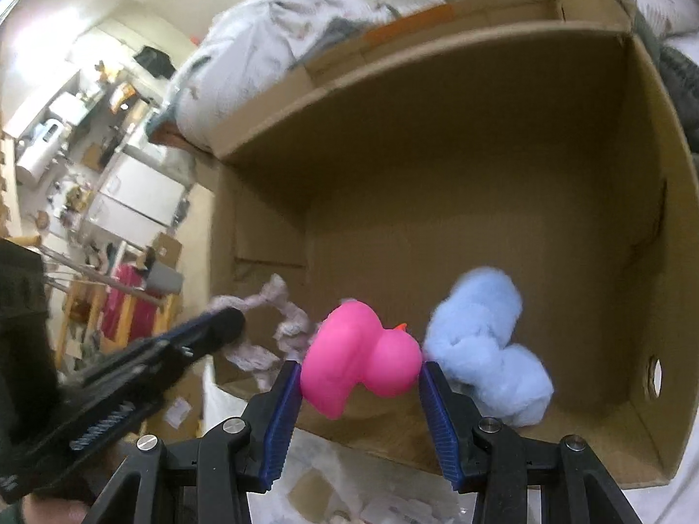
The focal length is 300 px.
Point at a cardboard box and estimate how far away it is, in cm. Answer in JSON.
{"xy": [528, 147], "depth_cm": 16.6}
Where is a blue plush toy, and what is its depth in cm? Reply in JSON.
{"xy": [471, 328], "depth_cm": 11.6}
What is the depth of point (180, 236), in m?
2.060
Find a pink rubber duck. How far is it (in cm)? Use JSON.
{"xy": [352, 350], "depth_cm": 10.2}
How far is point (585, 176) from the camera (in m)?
0.144
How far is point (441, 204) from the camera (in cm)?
20.6
